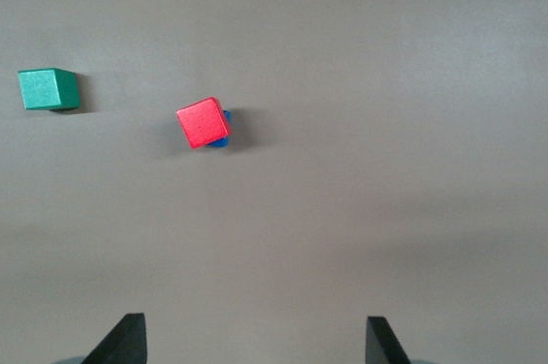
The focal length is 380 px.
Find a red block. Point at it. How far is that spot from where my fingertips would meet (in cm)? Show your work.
Where the fingertips would meet: pixel (260, 325), depth: about 16.4 cm
Red block: pixel (203, 122), depth: about 45.3 cm
Forward = object depth - fingertip depth = 45.3 - 16.4 = 28.9 cm
Right of the fingertips: about -8.8 cm
Down from the fingertips: about -14.1 cm
Straight-line distance = sqrt(forward^2 + right^2 + down^2) = sqrt(28.9^2 + (-8.8)^2 + (-14.1)^2) = 33.3 cm
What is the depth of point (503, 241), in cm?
59.2
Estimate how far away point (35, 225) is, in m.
0.567
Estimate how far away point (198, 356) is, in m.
0.614
